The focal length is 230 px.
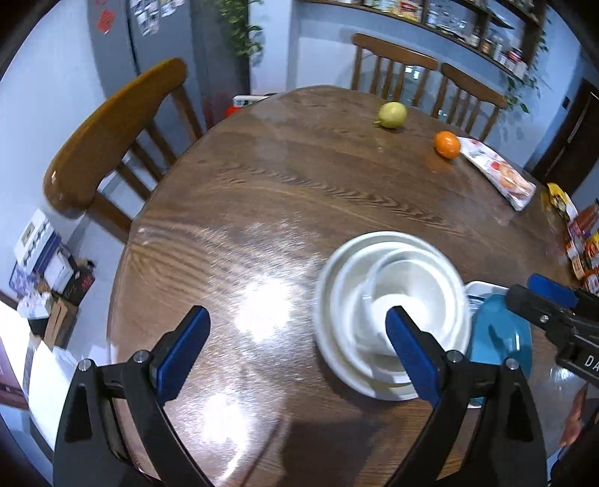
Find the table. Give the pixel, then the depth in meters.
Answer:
(300,180), 0.304 meters

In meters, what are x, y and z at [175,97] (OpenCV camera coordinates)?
(-0.288, -0.338, 0.388)

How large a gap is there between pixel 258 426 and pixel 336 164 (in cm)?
34.3

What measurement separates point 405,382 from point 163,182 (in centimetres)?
37.8

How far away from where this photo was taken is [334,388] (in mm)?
177

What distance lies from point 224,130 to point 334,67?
115.6 centimetres

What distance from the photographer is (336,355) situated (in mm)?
143

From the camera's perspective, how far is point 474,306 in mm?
212

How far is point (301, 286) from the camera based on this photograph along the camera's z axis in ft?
0.745

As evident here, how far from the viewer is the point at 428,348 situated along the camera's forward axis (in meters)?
0.074

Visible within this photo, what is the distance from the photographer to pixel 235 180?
0.976 feet

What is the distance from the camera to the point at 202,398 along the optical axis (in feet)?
0.529

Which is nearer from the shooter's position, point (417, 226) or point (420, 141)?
point (417, 226)

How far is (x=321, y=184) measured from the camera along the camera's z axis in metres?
0.303

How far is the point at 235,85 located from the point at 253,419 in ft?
4.745

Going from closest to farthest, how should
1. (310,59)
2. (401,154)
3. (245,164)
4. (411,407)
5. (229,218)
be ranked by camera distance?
1. (411,407)
2. (229,218)
3. (245,164)
4. (401,154)
5. (310,59)

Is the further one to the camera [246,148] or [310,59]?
[310,59]

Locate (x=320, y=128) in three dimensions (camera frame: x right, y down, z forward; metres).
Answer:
(0.036, -0.214, 0.384)
